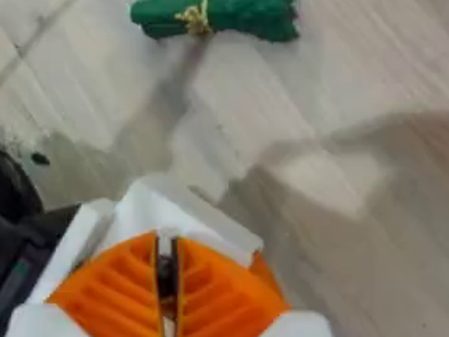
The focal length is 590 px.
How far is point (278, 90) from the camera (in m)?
0.366
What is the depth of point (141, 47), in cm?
39.3
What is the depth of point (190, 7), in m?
0.354
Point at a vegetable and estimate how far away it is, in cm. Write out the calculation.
Position in the image: (218, 13)
Edge pixels: (128, 11), (296, 11)
Span in pixels = 296 - 128 = 168 px
Real span ~ 10.1 cm
Distance = focal length * real span / span in pixels = 590 * 10.1 / 168 = 35.5 cm
